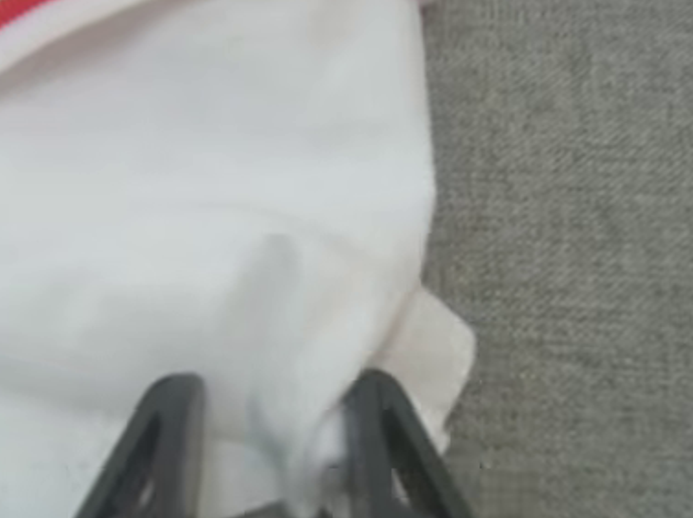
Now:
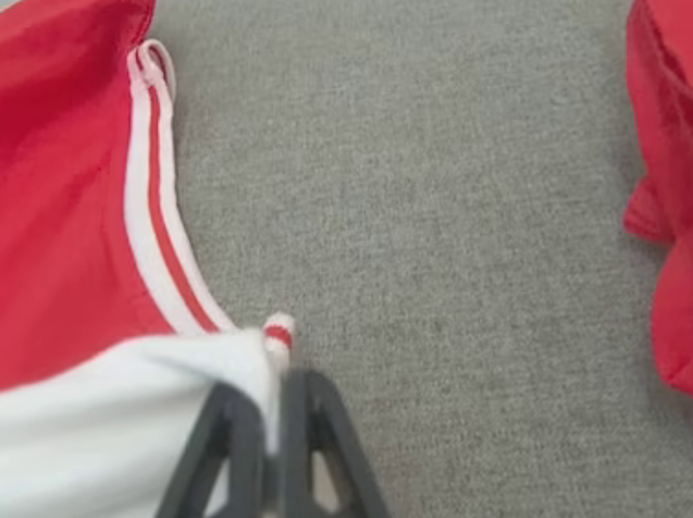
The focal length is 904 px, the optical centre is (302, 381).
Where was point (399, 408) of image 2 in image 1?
out of view
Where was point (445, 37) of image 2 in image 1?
out of view
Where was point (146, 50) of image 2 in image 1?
out of view
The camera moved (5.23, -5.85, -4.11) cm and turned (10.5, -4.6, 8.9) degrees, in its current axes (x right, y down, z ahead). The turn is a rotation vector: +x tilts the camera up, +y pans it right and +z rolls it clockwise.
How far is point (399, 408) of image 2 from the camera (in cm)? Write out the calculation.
Match in image 1: out of view, so can't triangulate
Depth by eye ≈ 19.1 cm
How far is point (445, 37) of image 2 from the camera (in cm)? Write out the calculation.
Match in image 1: out of view, so can't triangulate
Depth by eye ≈ 29.3 cm
